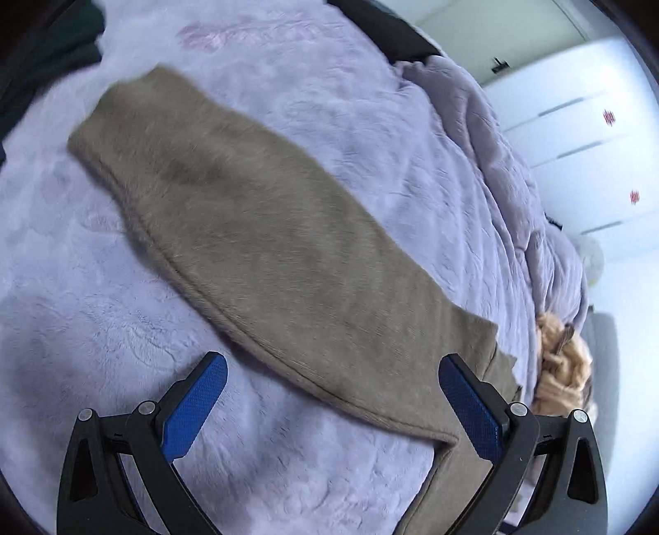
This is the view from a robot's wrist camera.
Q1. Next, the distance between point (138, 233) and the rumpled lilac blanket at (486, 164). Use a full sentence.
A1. Going straight from point (138, 233) to the rumpled lilac blanket at (486, 164) covers 47.7 cm.

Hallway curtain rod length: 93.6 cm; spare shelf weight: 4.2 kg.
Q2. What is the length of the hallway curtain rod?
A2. The hallway curtain rod is 93.6 cm long.

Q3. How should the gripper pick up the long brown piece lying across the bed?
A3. Pinch a fold of it gently between the fingers and lift slowly, so that the bedding underneath isn't dragged along.

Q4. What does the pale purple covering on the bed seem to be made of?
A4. It seems to be made of a soft, plush fabric.

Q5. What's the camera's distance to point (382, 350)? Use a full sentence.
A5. Point (382, 350) sits 15.6 cm from the camera.

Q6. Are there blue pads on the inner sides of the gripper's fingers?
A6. Yes, both fingers have blue pads on their inner sides.

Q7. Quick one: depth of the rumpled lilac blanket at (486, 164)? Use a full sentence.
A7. In this image, the depth of the rumpled lilac blanket at (486, 164) is roughly 35.0 cm.

